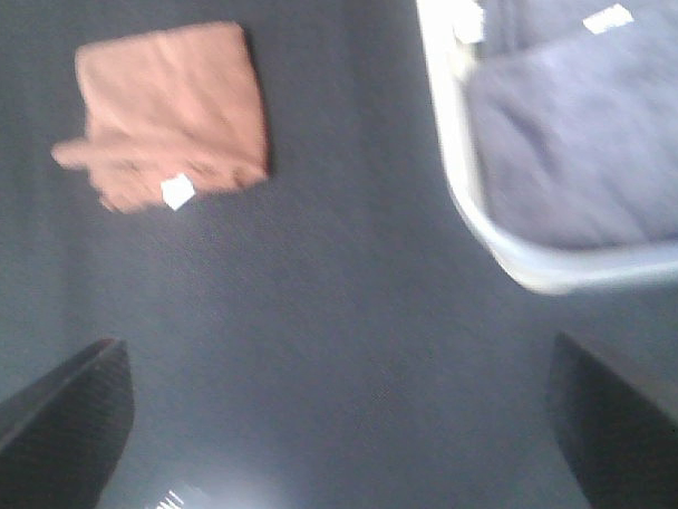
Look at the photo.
pixel (175, 227) distance to camera: 0.493 metres
pixel (544, 487) camera distance: 0.384 metres
sensor-to-pixel (413, 105) distance: 0.455 metres
pixel (671, 161) depth from viewpoint: 0.352 metres
pixel (536, 234)/pixel (152, 18) closer to camera: pixel (536, 234)
pixel (407, 219) range from camera: 0.440 metres
